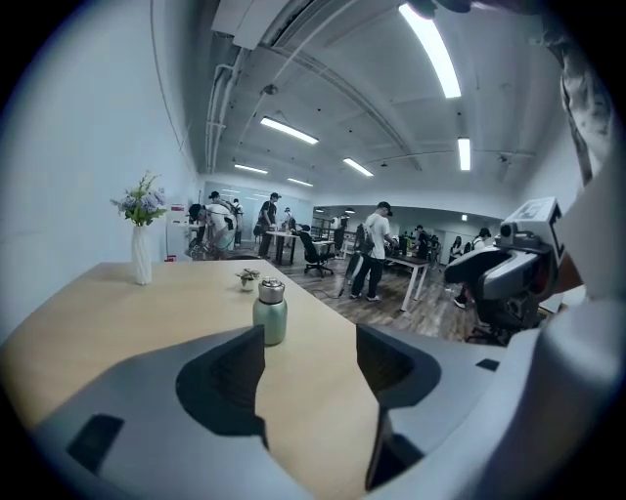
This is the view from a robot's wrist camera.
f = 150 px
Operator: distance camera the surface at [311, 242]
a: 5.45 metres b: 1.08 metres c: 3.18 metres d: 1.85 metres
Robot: c
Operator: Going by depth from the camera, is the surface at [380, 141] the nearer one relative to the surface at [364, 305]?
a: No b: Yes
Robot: a
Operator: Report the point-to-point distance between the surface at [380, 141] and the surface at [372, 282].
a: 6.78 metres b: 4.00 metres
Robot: b
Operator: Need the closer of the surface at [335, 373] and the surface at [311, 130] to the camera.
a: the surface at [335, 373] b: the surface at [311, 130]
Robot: a
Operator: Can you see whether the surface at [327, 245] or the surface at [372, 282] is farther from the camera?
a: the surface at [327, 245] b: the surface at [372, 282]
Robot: a
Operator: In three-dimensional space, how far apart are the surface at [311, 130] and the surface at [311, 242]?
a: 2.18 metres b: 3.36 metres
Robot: b
